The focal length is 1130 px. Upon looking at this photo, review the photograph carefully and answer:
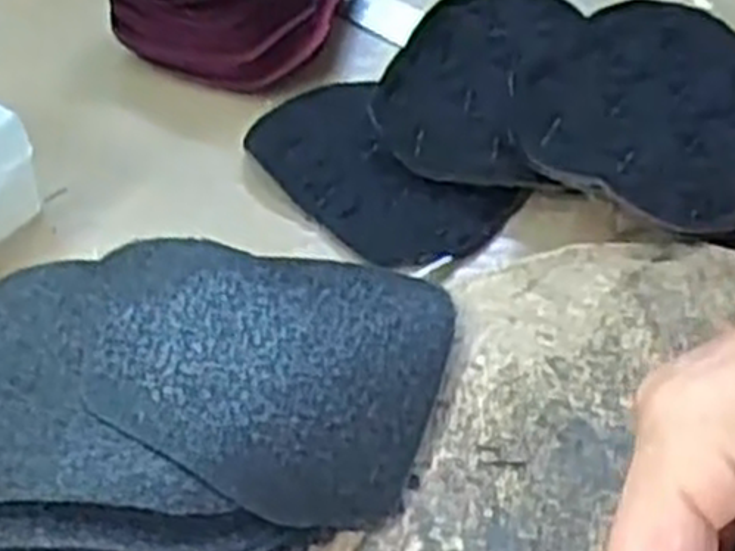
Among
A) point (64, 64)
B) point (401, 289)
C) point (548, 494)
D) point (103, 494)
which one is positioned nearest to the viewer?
point (103, 494)

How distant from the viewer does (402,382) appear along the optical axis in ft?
1.037

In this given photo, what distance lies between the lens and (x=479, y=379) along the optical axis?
0.329m

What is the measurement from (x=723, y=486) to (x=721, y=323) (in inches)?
4.63

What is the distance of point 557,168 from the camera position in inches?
14.55

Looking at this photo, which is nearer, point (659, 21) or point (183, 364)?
point (183, 364)

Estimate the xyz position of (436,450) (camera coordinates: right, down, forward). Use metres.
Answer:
(0.019, 0.048, 0.312)

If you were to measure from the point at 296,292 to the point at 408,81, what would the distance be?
12.8 cm

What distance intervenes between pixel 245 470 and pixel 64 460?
43mm

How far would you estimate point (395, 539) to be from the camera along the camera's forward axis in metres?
0.293

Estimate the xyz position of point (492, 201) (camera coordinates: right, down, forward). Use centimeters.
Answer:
(4.4, -2.6, 39.5)

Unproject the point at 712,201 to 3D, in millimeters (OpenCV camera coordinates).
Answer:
(113, -24, 361)

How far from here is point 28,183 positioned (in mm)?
393

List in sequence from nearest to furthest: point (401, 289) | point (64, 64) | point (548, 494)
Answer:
point (548, 494) → point (401, 289) → point (64, 64)

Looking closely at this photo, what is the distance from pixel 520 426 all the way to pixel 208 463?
8.8 centimetres

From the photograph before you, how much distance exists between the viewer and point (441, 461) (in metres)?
0.309

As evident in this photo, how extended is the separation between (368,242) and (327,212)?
0.019m

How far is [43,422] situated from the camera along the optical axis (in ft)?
0.956

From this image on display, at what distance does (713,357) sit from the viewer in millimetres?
243

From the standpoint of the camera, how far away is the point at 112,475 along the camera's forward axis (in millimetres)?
275

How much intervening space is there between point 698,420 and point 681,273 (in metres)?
0.132

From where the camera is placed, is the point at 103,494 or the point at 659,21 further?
the point at 659,21

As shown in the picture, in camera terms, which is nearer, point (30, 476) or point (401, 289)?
point (30, 476)
